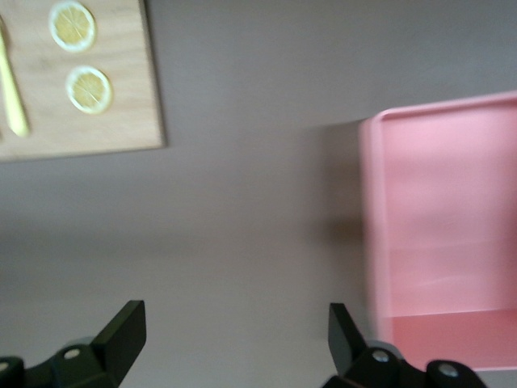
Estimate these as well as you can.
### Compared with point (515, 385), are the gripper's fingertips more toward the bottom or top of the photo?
top

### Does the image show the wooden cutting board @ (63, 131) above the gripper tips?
yes

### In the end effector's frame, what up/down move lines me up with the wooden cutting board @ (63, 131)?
0.117 meters up

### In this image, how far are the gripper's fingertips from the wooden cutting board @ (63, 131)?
0.407 meters

